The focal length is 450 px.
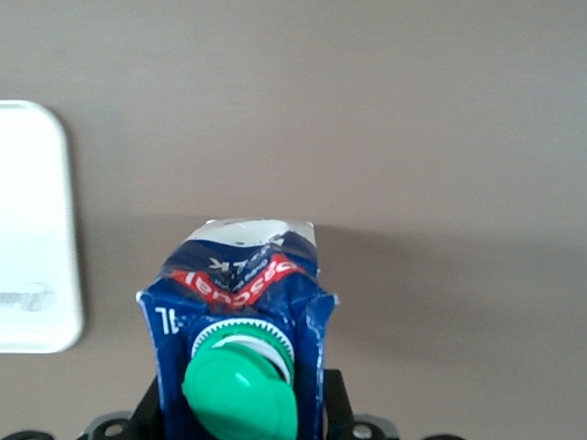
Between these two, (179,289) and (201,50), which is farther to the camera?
(201,50)

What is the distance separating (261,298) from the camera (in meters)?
0.137

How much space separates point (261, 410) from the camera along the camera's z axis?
117 mm

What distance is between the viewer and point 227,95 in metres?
0.364

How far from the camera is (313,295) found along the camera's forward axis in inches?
5.20

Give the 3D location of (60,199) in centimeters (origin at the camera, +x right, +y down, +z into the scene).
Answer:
(-19.8, -1.8, 37.3)

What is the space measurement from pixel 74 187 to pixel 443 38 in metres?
0.326

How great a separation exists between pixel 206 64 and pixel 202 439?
30.2 cm

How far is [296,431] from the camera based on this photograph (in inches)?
4.57

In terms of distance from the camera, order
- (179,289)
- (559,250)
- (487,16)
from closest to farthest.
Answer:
(179,289) < (487,16) < (559,250)

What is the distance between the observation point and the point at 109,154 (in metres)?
0.372

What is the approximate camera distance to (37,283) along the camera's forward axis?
0.384 metres

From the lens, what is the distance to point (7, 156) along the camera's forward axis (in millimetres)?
369

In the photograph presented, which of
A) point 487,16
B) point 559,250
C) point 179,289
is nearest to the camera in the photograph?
point 179,289

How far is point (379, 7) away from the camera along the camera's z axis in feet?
1.159

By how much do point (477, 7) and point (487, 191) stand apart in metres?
0.145

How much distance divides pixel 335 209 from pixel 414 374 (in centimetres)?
16.9

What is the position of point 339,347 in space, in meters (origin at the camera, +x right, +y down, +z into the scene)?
(0.041, 0.114, 0.401)

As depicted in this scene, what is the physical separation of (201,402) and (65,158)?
1.035 feet

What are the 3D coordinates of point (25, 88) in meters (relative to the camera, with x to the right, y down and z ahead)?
(-0.220, -0.109, 0.363)

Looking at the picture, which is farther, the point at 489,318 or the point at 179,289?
the point at 489,318

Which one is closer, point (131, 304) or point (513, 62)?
point (513, 62)

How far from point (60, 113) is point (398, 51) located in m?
0.280
